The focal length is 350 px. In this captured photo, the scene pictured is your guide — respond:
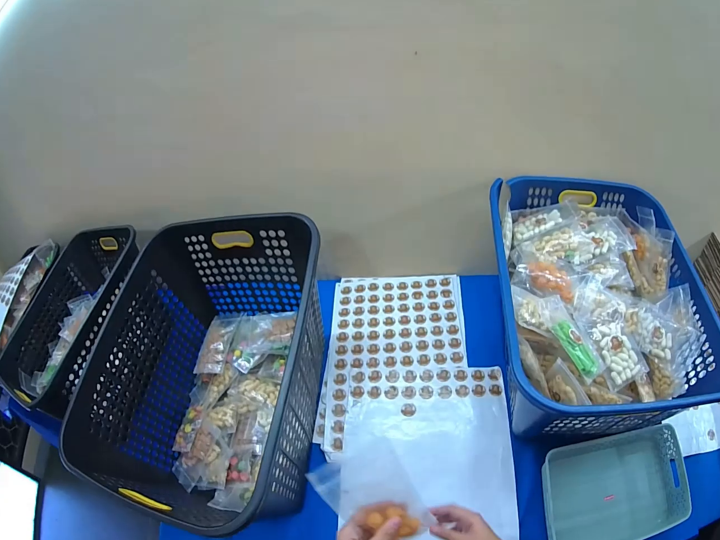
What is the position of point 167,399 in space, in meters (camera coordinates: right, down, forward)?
(-0.465, 0.290, 0.678)

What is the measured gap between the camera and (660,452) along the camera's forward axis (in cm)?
44.5

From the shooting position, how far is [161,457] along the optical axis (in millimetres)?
588

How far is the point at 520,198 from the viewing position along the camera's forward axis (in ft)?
2.35

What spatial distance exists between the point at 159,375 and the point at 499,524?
786 mm

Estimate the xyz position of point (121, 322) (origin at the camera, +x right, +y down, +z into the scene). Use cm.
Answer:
(-50.1, 9.6, 58.3)

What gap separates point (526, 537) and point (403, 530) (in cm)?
33.3

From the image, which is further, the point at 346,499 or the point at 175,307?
the point at 175,307

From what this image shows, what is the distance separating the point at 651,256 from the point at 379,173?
0.70 metres

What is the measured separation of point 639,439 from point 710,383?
0.742 feet

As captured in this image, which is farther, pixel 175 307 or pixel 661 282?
pixel 175 307

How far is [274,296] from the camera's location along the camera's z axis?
0.80 m

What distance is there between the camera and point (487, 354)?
0.75m

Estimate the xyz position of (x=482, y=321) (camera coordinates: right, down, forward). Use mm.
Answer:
(304, 128, 813)

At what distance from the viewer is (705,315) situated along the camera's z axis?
0.40 m

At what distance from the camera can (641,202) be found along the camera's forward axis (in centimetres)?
61.4

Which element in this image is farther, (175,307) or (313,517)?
(175,307)

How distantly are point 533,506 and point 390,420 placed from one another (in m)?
0.36

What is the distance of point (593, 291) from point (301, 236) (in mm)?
583

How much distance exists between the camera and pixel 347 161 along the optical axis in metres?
0.76

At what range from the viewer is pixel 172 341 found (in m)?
0.73
